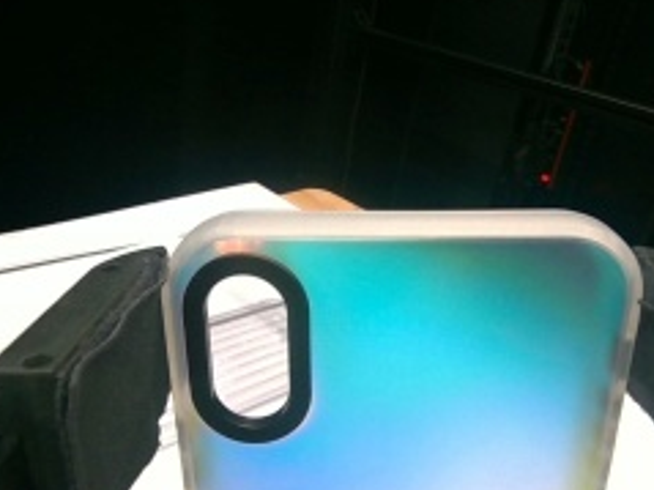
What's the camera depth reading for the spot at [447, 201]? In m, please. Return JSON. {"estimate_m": 1.63}
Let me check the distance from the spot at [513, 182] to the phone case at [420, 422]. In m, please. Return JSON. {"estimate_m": 1.80}
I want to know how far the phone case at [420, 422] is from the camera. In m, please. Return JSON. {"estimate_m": 0.08}
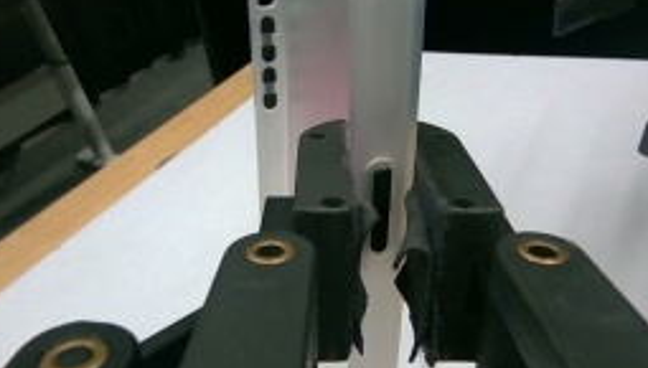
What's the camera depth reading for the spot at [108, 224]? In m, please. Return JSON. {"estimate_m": 0.46}
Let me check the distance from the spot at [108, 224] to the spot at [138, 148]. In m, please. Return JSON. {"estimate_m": 0.16}
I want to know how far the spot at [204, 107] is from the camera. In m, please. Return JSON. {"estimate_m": 0.66}
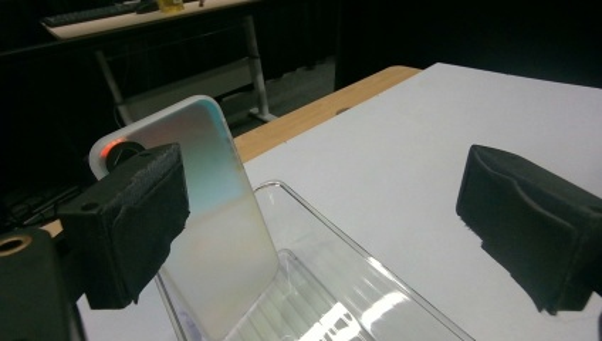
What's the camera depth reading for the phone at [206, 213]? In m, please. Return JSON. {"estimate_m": 0.18}
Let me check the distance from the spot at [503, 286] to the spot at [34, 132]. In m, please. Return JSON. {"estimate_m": 1.67}
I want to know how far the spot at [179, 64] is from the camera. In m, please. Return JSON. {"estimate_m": 1.67}
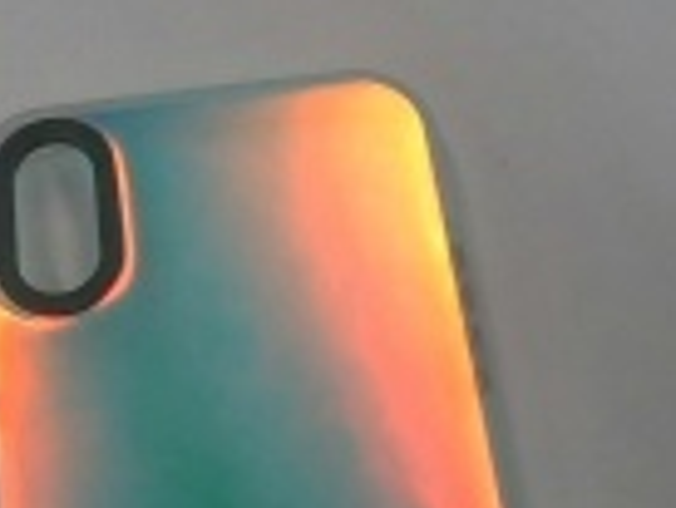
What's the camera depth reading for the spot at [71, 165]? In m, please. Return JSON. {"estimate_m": 0.18}
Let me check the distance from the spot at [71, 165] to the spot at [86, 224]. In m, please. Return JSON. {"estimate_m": 0.01}
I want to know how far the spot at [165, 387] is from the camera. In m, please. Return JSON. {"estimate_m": 0.16}
